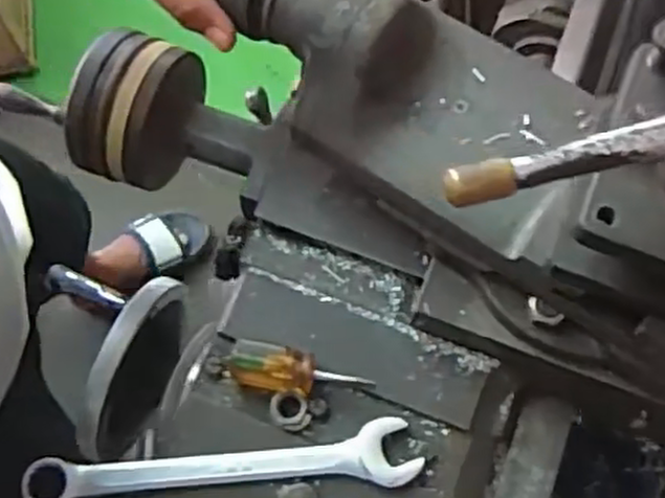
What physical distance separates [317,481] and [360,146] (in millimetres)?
191

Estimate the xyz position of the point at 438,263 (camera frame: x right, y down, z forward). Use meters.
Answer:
(0.062, 0.008, 0.456)

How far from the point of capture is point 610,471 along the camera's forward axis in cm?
79.7

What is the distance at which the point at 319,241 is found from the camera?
488mm

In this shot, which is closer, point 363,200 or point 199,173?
point 363,200

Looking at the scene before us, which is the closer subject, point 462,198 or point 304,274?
point 462,198

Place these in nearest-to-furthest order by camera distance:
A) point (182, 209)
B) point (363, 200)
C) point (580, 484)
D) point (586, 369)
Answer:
point (586, 369)
point (363, 200)
point (580, 484)
point (182, 209)

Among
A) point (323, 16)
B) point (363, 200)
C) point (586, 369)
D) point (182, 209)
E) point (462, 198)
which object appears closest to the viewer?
point (462, 198)

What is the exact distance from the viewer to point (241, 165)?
0.513m

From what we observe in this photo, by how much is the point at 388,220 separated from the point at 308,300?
0.232ft

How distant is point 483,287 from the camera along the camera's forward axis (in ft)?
1.430

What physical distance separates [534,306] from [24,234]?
42.0 cm

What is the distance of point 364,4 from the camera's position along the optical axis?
38.3cm

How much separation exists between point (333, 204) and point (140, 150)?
0.133 meters

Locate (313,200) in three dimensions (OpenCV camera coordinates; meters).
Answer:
(-0.012, -0.031, 0.490)

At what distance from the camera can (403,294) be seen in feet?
1.585

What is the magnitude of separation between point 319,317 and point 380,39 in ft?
0.586

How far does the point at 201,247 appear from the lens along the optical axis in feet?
4.729

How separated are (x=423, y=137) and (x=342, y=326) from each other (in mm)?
134

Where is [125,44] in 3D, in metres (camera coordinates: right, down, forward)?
(-0.134, -0.133, 0.496)

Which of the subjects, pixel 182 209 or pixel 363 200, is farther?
pixel 182 209

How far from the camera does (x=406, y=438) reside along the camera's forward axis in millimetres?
458

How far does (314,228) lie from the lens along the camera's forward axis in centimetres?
48.7
